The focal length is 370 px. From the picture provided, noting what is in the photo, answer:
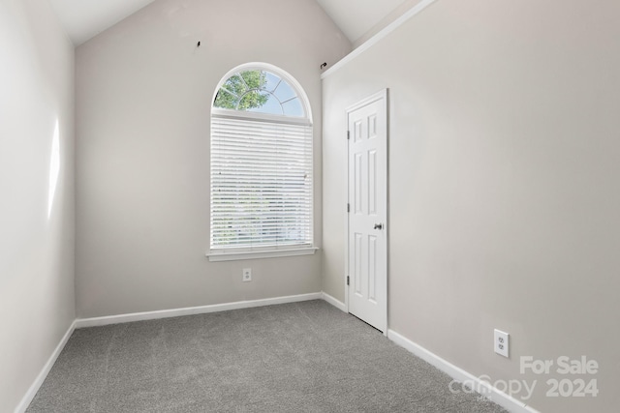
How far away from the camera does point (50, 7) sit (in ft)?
8.27

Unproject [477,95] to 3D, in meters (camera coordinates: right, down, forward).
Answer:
(1.01, -0.67, 2.21)

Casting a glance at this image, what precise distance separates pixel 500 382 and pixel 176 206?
296cm

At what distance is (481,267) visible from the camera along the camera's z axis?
218 centimetres

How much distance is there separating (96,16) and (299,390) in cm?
323

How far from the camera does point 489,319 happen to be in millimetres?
2123

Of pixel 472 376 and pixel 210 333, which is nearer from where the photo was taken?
pixel 472 376

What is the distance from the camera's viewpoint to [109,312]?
3.34m

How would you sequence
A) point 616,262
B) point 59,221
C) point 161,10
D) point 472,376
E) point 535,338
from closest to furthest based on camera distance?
1. point 616,262
2. point 535,338
3. point 472,376
4. point 59,221
5. point 161,10

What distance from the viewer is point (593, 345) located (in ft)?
5.34

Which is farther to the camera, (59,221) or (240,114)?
(240,114)

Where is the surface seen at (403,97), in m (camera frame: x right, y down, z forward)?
(0.72, -0.85, 2.83)

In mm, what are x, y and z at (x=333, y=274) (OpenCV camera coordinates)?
(255, 727, 3922)

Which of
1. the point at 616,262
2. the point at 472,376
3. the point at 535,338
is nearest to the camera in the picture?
the point at 616,262

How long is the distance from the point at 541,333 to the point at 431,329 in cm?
81

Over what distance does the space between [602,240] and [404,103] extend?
163cm

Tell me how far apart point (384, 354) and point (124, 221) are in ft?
8.31

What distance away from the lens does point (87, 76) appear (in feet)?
10.6

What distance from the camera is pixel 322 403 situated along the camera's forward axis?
204 cm

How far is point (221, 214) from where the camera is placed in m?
3.74

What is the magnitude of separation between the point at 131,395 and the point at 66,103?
7.47 ft

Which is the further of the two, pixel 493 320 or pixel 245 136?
pixel 245 136

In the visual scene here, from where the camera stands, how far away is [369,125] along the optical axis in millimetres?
3229
